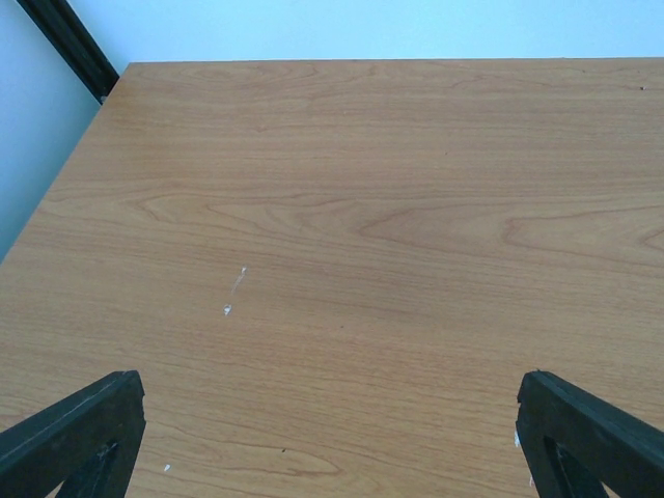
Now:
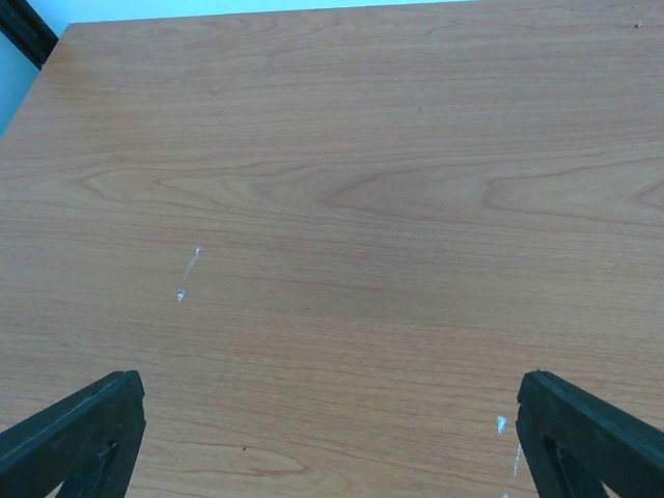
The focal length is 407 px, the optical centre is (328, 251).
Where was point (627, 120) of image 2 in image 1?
[633, 171]
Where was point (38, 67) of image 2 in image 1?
[99, 101]
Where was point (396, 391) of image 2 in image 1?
[423, 404]
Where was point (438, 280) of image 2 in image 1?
[461, 307]
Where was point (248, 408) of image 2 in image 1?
[287, 414]
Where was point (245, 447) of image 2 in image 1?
[284, 449]
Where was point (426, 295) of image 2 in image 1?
[451, 319]
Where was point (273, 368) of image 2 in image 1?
[311, 379]
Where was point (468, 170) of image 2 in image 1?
[489, 210]
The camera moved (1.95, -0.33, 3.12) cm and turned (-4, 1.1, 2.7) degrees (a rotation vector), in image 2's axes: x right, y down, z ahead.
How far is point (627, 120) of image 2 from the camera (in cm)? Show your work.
In image 1: (633, 171)
Lens distortion: small
Corrected for the turn = (633, 171) rotated by (4, -1.1, -2.7) degrees = (621, 128)
Parallax in y = 128 − 120 = 8 px, too small to triangulate
Depth by eye ≈ 27.8 cm
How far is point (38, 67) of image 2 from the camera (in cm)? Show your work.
In image 1: (99, 101)
Lens distortion: small
Corrected for the turn = (99, 101) rotated by (4, -1.1, -2.7) degrees = (74, 78)
Parallax in x = 74 − 38 = 36 px
Pixels from centre = 74 − 328 = -254 px
Depth = (focal length × move right − pixels from centre × move ahead) / parallax = (407 × 1.95 − (-254) × 3.12) / 36 = (793.65 − (-792.48)) / 36 = 1586.13 / 36 = 44.1 cm
